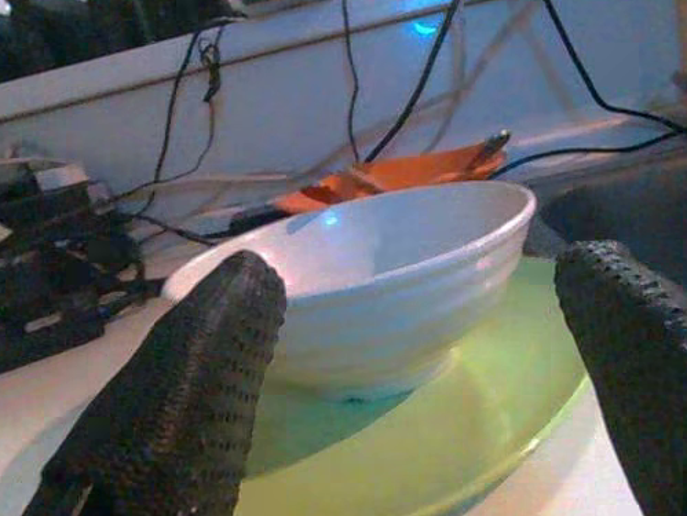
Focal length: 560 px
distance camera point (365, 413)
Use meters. 0.221
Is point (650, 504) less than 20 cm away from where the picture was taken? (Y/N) Y
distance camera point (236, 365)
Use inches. 3.3
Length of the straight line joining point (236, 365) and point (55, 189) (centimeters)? 60.6
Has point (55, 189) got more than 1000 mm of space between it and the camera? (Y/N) N
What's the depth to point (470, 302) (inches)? 7.9
